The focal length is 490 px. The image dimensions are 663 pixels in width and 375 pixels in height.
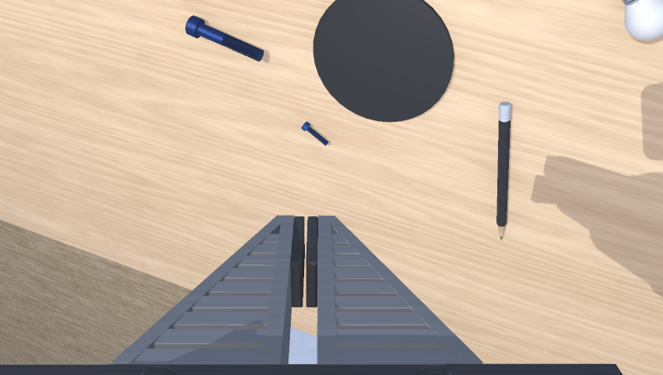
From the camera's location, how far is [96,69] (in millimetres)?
464

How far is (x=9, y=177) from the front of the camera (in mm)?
642

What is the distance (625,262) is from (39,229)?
28.52 inches

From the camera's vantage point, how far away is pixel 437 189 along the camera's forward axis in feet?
1.375

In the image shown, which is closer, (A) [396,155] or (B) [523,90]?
(B) [523,90]

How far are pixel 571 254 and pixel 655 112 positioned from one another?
142mm

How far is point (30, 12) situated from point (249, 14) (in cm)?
22.5

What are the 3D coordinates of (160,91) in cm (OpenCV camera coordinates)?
(-15.7, -8.9, 45.4)

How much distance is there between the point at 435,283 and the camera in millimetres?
496

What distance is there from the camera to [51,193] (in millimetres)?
632

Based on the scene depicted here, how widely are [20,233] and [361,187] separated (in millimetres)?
2648

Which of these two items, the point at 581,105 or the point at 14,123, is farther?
the point at 14,123

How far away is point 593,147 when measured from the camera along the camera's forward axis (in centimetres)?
34.8

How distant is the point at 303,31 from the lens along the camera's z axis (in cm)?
36.7

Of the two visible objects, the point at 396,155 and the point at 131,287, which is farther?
the point at 131,287

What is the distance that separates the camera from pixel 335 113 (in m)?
0.405

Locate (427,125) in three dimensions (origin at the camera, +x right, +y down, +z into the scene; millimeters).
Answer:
(74, -48, 382)
